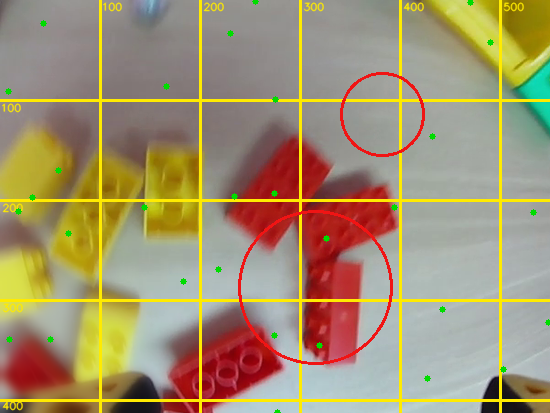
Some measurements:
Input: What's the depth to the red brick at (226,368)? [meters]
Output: Roughly 0.203 m
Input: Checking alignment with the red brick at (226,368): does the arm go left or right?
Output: Left
